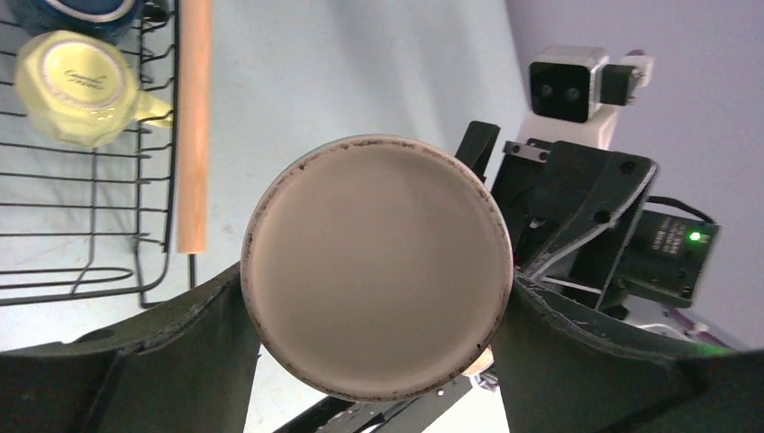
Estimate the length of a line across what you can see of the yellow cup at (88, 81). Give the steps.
Actual span: about 7.9 cm
Edge pixels: (27, 112), (127, 62)
Span in pixels = sqrt((127 - 27)^2 + (112 - 62)^2) = 112 px
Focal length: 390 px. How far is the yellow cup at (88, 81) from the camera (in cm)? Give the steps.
Distance = focal length * actual span / span in pixels = 390 * 7.9 / 112 = 27.5 cm
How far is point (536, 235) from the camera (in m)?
0.248
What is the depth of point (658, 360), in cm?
5.6
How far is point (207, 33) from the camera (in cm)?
26.7
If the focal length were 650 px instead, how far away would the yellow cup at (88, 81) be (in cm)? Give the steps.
Distance = focal length * actual span / span in pixels = 650 * 7.9 / 112 = 45.8 cm
